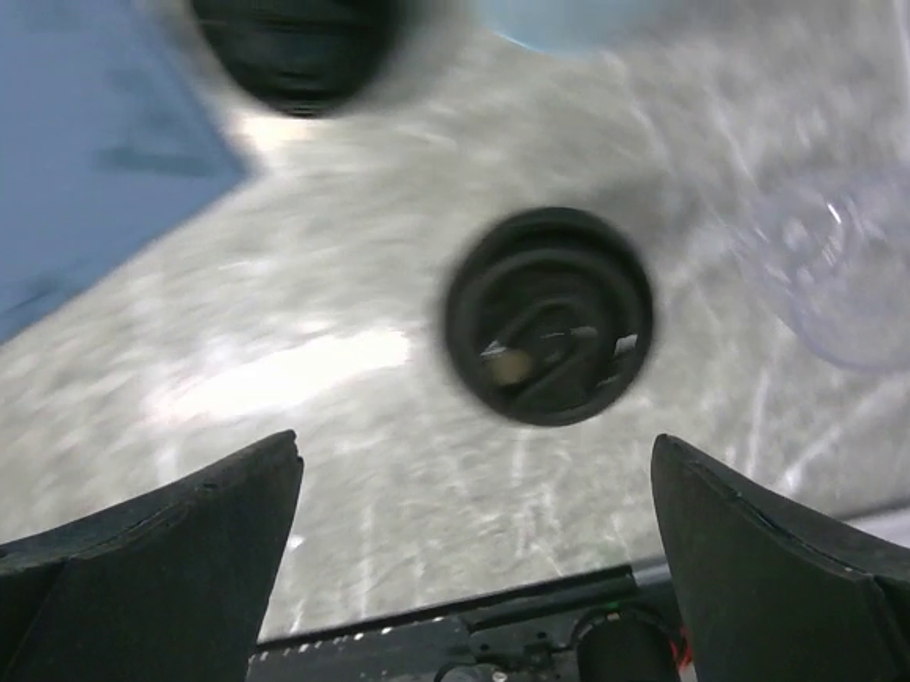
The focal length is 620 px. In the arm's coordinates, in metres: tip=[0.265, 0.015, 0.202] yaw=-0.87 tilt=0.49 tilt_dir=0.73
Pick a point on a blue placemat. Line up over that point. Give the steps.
Blue placemat: at (102, 153)
Going straight down, the gripper lands at: (487, 331)
Error right in the image ≈ -0.196 m
Error up in the image ≈ 0.062 m
Image right, in the arm's axes = (cos(yaw), sin(yaw)) = (cos(-0.87), sin(-0.87)) = (0.645, -0.764)
Image up, in the arm's axes = (-sin(yaw), cos(yaw)) = (0.764, 0.645)
Move = error right * image right + error up * image up = -0.196 * (0.645, -0.764) + 0.062 * (0.764, 0.645) = (-0.079, 0.190) m
New position = tip + move = (0.265, 0.015) + (-0.079, 0.190) = (0.186, 0.205) m
Distance to move = sqrt((-0.079)^2 + 0.190^2) = 0.206 m
Already lined up (within 0.02 m)? 0.206 >= 0.02, so no
